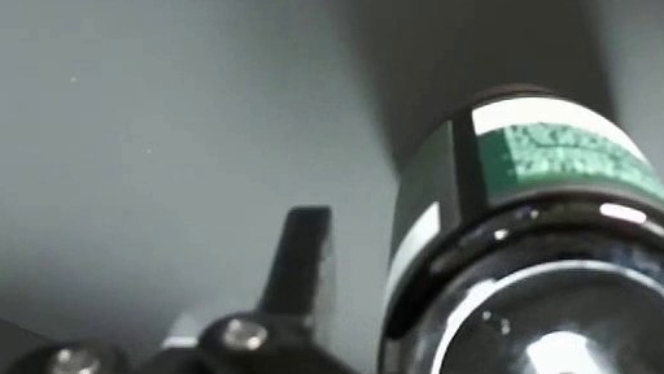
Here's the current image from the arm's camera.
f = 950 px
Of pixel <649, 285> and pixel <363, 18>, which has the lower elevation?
pixel <363, 18>
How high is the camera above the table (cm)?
25.4 cm
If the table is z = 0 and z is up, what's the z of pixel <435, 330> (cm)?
10.8 cm
